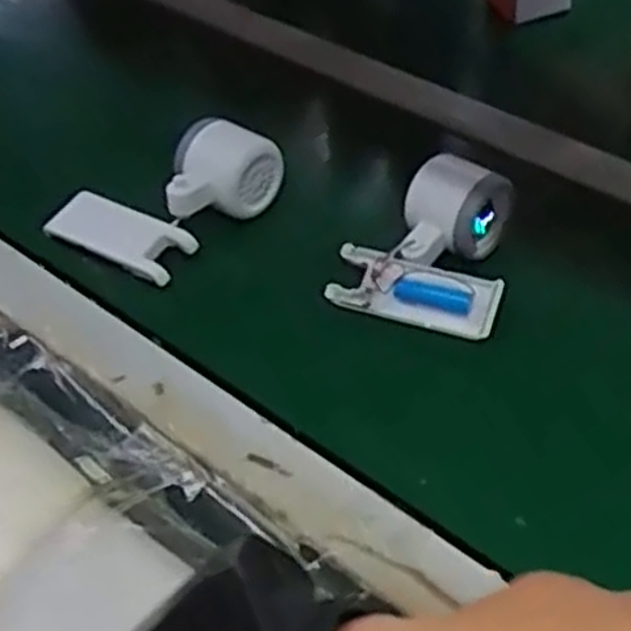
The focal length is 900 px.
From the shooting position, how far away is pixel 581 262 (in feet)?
2.367

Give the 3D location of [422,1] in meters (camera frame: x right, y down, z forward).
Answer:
(0.117, -0.340, 0.966)

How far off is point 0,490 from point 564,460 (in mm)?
476

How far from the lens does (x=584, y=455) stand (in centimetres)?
76.8

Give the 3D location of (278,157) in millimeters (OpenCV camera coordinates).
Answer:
(-25, -109, 622)

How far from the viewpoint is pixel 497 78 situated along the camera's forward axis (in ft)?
2.897

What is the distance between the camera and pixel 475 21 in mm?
874

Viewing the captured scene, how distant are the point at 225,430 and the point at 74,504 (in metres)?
0.084

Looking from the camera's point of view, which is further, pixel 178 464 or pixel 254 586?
pixel 178 464

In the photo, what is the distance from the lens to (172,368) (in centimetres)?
54.0

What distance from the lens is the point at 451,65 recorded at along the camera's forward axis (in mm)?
909

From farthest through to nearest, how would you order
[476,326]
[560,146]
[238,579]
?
[560,146]
[476,326]
[238,579]

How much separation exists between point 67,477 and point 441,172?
29.1 centimetres

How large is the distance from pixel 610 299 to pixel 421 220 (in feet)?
0.784

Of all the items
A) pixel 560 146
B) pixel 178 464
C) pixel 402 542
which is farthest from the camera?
pixel 560 146

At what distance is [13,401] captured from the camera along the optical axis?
52.3cm

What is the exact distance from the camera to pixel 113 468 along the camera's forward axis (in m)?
0.491

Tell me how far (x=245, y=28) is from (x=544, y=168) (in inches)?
13.25

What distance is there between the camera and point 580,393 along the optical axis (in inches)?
29.89

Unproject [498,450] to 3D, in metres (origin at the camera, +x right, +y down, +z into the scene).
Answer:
(0.159, 0.116, 0.772)

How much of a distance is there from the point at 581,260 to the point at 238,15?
1.288 ft

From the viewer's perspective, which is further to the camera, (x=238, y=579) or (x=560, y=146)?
(x=560, y=146)
